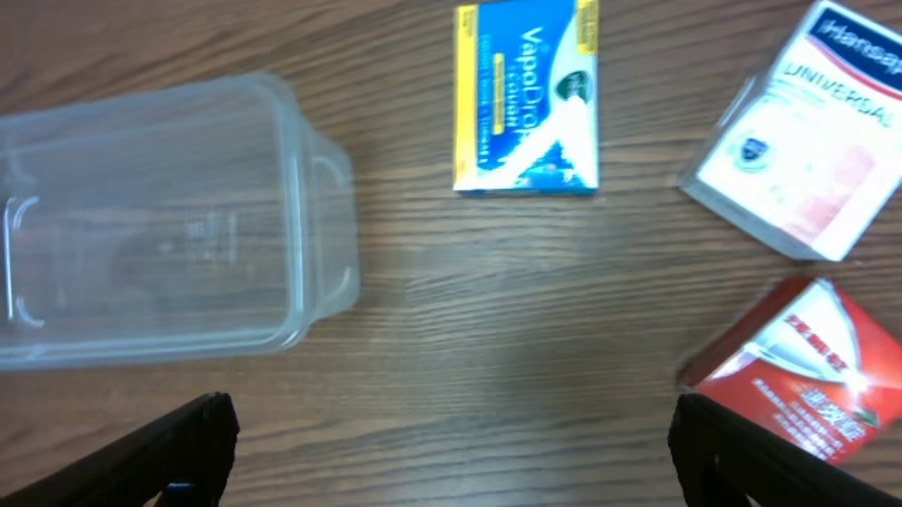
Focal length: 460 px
**How far should the end effector advance along its axis to be level with the container at 179,223?**
Still 238 mm.

**What's the lateral misalignment of the container at 179,223 relative to the jaws?**
197 mm to the left.

